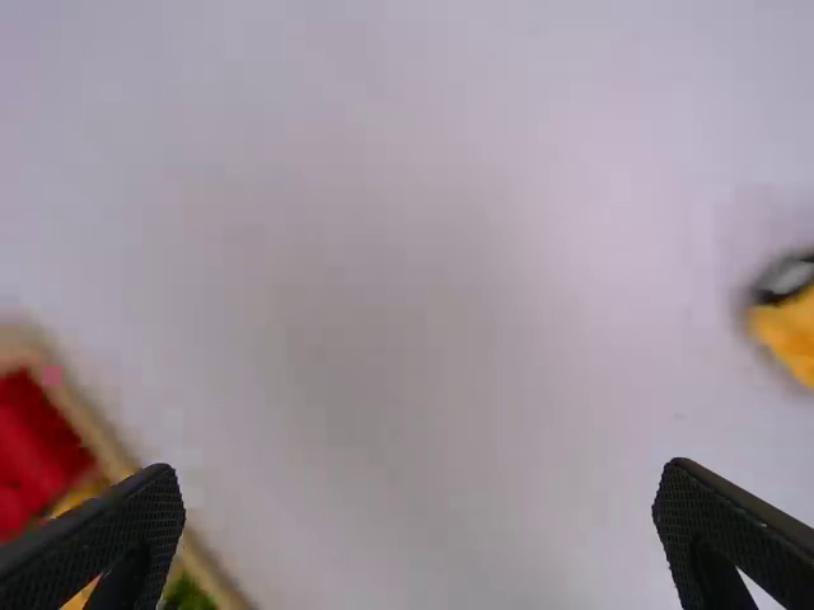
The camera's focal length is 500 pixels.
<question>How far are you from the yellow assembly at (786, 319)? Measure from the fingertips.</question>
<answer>0.166 m</answer>
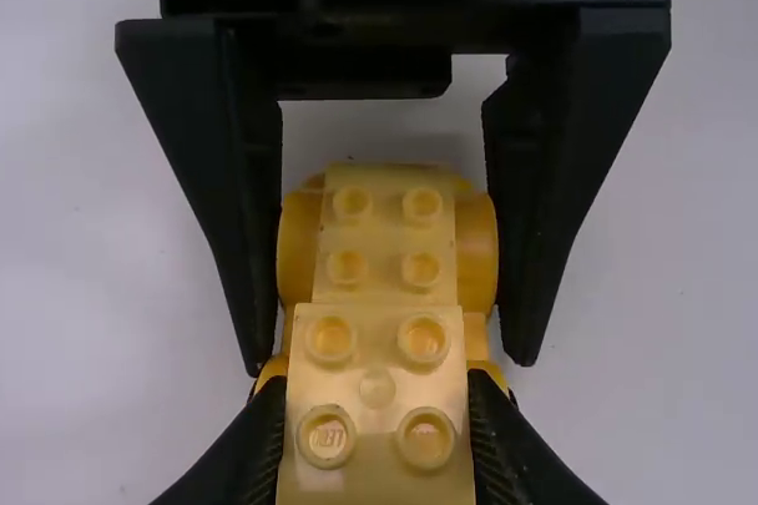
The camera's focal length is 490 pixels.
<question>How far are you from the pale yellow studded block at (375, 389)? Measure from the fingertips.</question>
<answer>0.013 m</answer>
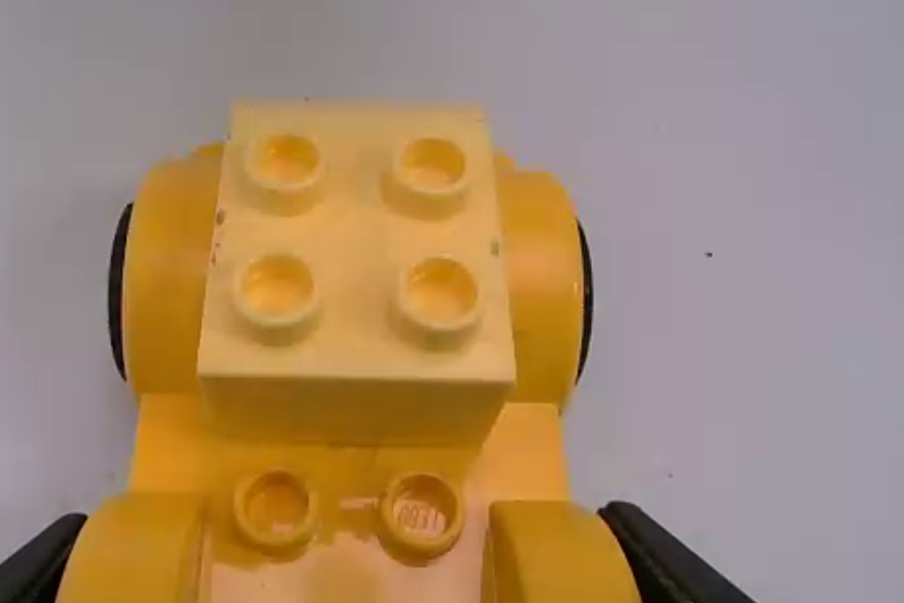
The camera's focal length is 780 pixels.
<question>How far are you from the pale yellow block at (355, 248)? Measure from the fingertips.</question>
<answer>0.039 m</answer>
